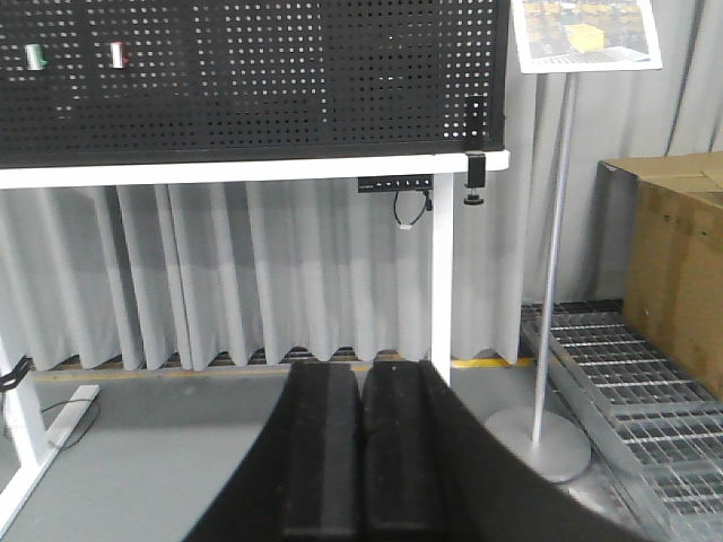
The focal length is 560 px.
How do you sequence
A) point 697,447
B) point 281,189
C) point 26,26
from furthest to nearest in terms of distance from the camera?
point 281,189, point 697,447, point 26,26

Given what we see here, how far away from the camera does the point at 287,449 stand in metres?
0.086

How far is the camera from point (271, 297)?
70.03 inches

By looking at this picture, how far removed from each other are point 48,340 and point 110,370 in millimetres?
223

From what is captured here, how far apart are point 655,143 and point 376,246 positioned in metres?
0.948

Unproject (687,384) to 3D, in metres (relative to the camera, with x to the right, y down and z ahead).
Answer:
(0.812, 0.327, 1.406)

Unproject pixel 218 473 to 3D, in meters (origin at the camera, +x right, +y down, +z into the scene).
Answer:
(-0.362, 0.561, 1.432)

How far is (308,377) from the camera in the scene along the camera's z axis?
0.107 m

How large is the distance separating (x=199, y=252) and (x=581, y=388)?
1163mm

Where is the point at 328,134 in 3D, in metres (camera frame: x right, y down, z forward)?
(-0.056, -0.201, 0.948)

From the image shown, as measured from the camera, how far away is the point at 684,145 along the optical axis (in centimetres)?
180.2

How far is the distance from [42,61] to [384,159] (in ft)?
1.829

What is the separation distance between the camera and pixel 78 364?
6.215 feet

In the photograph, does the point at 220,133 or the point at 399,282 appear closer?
the point at 220,133

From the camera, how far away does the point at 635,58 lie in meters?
1.106

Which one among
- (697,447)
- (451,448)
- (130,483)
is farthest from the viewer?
(130,483)

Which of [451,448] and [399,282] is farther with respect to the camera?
[399,282]

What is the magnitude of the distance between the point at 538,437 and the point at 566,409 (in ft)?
0.697

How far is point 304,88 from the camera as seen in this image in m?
0.921

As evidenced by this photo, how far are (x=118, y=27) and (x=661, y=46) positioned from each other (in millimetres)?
1529

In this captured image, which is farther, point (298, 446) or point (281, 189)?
point (281, 189)

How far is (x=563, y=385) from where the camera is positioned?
1.622 meters

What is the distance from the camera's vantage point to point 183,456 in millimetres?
1495
